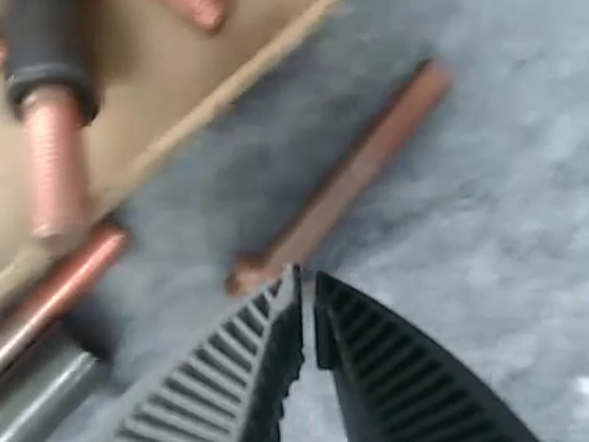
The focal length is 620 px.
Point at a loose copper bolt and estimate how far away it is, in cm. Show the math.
Location: (349, 170)
Endpoints: (237, 295), (447, 73)
Size in the image = √((447 − 237)² + (295 − 73)²) = 306 px
Real size ≈ 7.3 cm
Distance from the camera = focal length × real size / size in the image = 620 × 7.3 / 306 = 14.8 cm
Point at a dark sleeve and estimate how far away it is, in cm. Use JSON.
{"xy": [15, 398], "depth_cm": 13.8}
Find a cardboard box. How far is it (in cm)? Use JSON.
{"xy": [224, 61], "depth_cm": 14.6}
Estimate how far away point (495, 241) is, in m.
0.16
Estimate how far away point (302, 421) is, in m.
0.15
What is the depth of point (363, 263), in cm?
15.5
